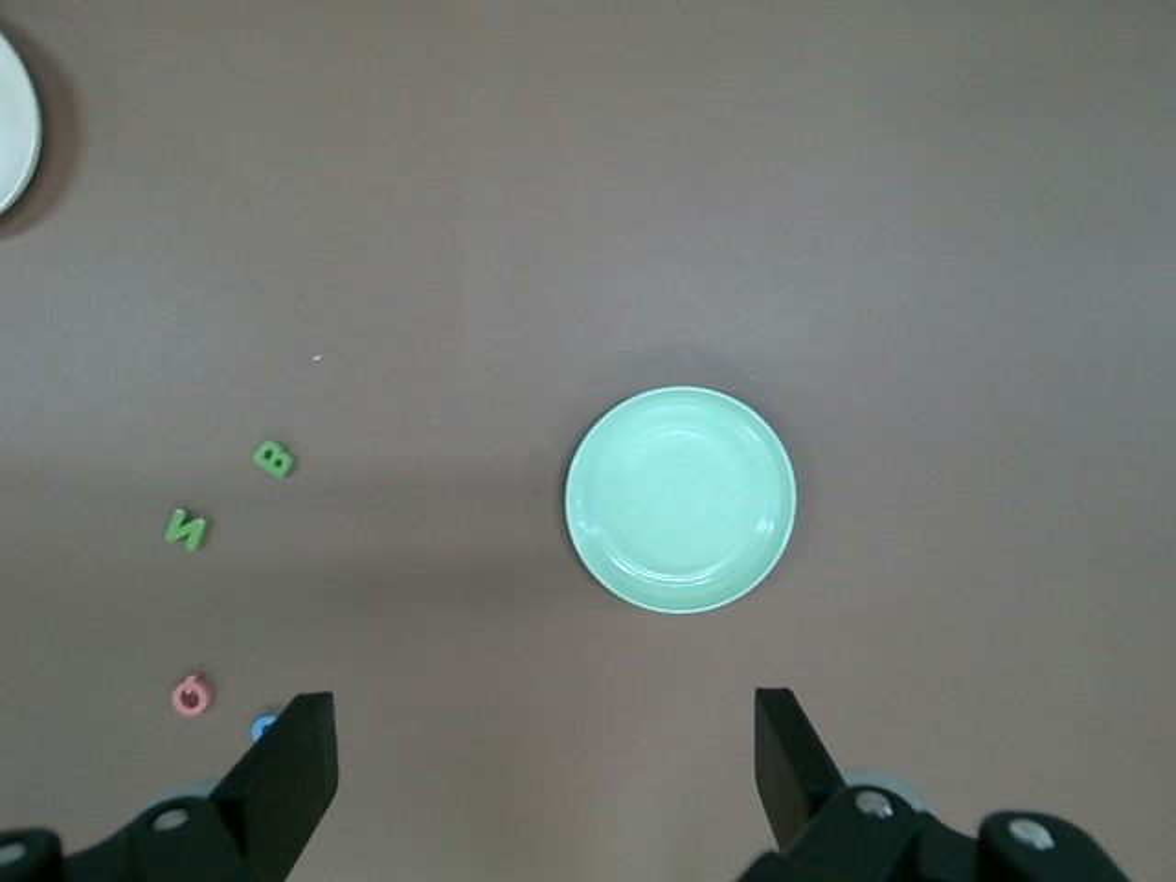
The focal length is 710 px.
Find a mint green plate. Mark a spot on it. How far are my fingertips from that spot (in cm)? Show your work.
Where the fingertips would meet: pixel (545, 702), depth ~ 16.4 cm
Mint green plate: pixel (680, 504), depth ~ 63.6 cm
Forward = object depth - fingertip depth = 63.6 - 16.4 = 47.2 cm
Right of the fingertips ~ 9.0 cm
Down from the fingertips ~ -0.6 cm
Straight-line distance = sqrt(forward**2 + right**2 + down**2) = sqrt(47.2**2 + 9.0**2 + (-0.6)**2) = 48.1 cm
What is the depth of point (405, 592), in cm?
65.1
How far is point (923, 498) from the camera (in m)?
0.636
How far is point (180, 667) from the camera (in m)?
0.661
